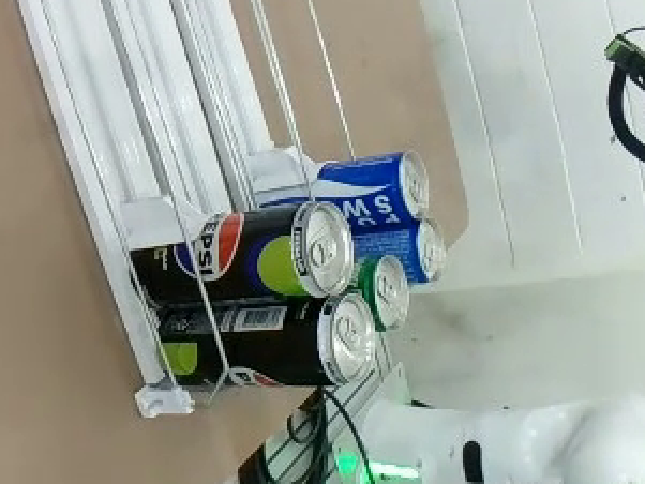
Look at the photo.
the surface at (163, 46) depth estimate (cm): 54.4
estimated depth of the surface at (260, 125) (cm): 63.9
depth reading for the surface at (54, 448) (cm): 43.0
depth of the surface at (596, 71) (cm): 184.2
